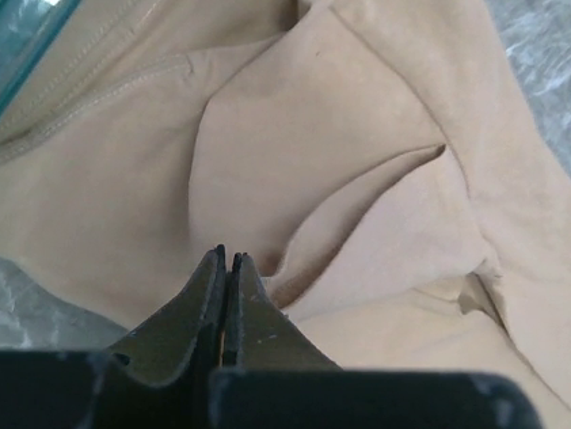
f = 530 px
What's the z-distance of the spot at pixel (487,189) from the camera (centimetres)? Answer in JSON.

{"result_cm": 30.0}

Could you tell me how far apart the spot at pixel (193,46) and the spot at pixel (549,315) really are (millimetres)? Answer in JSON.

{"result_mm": 298}

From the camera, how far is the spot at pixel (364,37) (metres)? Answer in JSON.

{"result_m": 0.241}

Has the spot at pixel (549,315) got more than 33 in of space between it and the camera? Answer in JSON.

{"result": false}

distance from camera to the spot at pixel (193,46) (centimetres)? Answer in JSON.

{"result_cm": 22.3}

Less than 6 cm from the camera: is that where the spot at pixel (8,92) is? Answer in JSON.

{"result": false}

